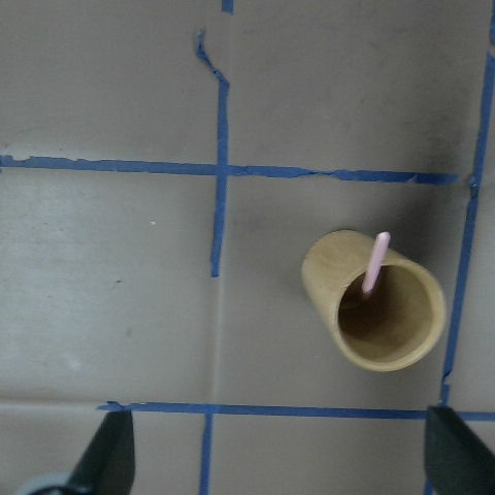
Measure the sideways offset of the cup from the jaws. Right 4.2 inches
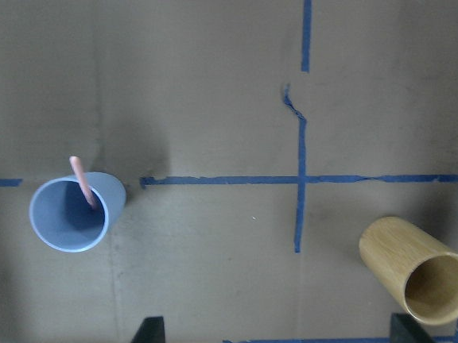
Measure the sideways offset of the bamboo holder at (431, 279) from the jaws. Right 8.2 inches
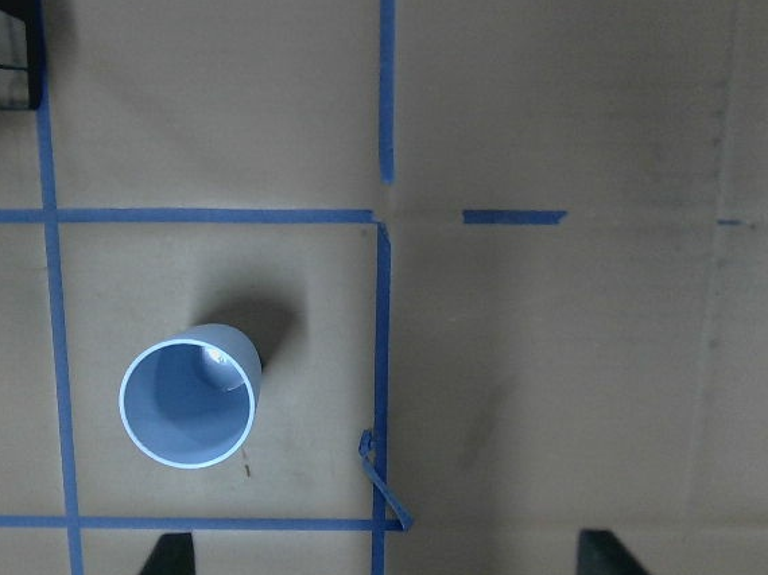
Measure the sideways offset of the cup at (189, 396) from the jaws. Left 4.8 inches
